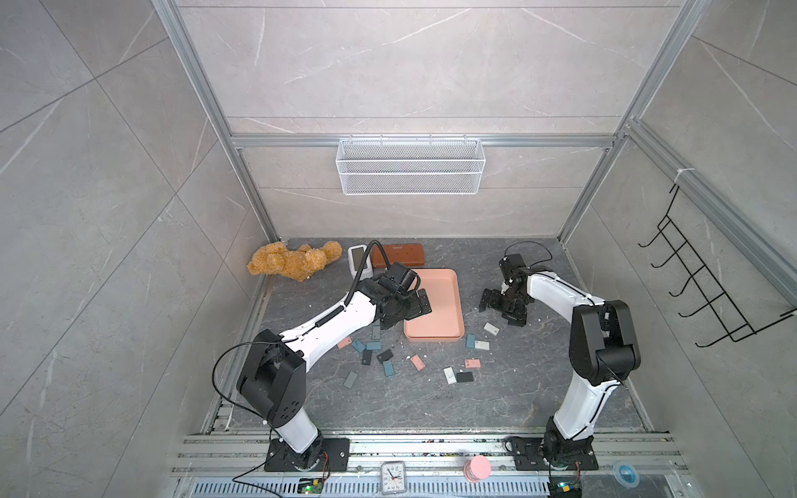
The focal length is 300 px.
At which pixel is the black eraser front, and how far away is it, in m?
(461, 376), 0.887 m
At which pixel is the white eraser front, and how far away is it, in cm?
(448, 372), 88.1 cm
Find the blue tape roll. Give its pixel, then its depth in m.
(626, 474), 0.734 m
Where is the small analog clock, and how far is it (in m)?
(393, 475), 0.709 m
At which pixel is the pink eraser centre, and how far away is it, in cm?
(418, 362), 89.9 cm
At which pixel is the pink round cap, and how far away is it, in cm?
(478, 467), 65.5 cm
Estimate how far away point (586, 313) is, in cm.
51.9
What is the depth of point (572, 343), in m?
0.552
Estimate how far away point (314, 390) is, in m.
0.860
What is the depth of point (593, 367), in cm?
50.6
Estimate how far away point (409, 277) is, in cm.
68.8
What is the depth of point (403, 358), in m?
0.918
